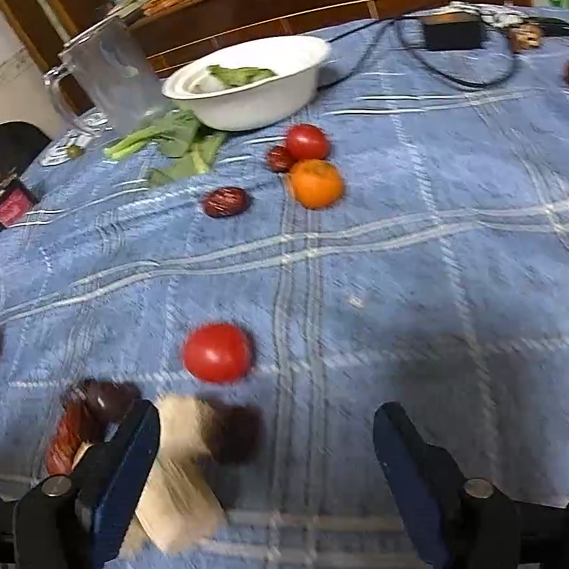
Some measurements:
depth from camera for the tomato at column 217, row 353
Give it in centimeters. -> The tomato at column 217, row 353 is at a depth of 17.7cm.
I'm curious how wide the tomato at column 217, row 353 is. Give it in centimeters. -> For the tomato at column 217, row 353, the width is 3.5cm.
